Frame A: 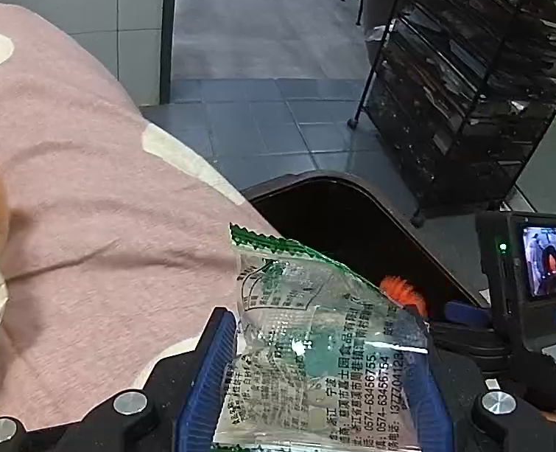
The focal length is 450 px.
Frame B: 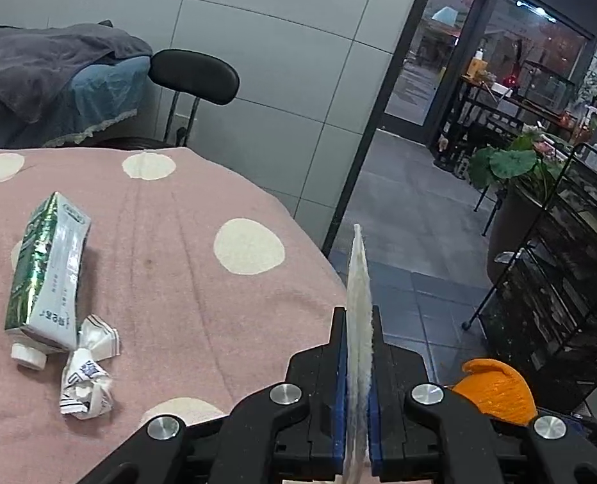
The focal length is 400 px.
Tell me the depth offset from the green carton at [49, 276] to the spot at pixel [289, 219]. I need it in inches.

The gap is 8.0 in.

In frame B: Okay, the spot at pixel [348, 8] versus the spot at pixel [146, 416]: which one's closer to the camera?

Closer: the spot at pixel [146, 416]

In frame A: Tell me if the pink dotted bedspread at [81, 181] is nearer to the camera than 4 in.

no

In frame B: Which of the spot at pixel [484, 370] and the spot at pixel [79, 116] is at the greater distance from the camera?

The spot at pixel [79, 116], by depth.

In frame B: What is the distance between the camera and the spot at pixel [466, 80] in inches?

Around 144.7 in.

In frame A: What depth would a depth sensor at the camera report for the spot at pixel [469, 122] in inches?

The spot at pixel [469, 122] sits about 39.6 in away.

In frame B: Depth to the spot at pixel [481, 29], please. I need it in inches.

Estimated at 137.4 in.

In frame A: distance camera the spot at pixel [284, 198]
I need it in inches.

The depth is 20.0 in.

